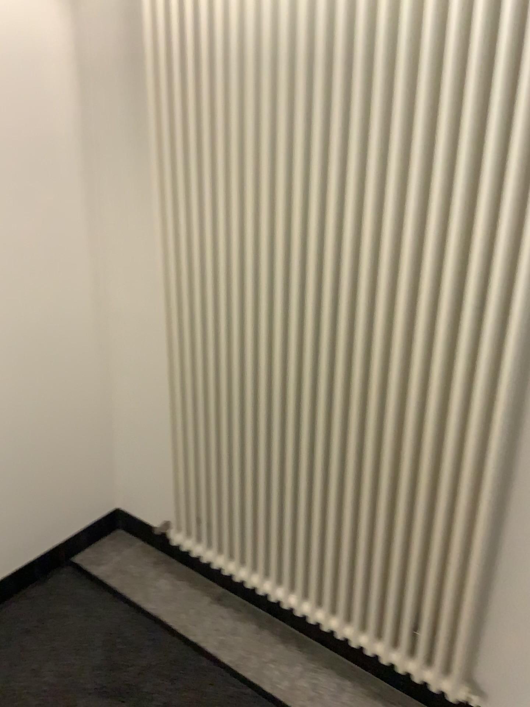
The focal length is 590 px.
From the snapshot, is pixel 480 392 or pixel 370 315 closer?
pixel 480 392

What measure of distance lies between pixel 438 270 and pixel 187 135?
74 cm

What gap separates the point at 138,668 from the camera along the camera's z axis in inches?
67.6

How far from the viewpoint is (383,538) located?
1.49 metres

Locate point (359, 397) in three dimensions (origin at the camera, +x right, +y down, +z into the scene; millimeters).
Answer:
(227, 124, 1408)

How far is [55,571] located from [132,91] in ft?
5.30

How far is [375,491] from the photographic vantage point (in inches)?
57.7

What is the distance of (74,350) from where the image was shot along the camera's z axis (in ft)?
6.60

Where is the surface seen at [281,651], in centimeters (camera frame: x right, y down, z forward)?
(5, 92, 177)

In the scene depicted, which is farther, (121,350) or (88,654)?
(121,350)

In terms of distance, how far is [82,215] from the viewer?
1.93 m

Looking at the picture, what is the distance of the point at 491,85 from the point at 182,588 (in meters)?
1.76

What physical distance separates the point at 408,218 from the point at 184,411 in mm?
924

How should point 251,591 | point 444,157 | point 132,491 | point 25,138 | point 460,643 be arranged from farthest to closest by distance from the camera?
point 132,491, point 251,591, point 25,138, point 460,643, point 444,157

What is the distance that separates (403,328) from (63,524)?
148 cm

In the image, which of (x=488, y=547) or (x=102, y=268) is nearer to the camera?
(x=488, y=547)

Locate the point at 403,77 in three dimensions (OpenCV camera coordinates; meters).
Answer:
(0.27, -0.51, 1.13)

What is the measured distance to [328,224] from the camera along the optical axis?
4.35ft

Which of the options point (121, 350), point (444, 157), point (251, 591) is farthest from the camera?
point (121, 350)

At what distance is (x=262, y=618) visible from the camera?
1.89 m

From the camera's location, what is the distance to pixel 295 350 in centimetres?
149

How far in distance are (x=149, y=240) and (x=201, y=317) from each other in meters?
0.33

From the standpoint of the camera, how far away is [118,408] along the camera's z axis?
215cm
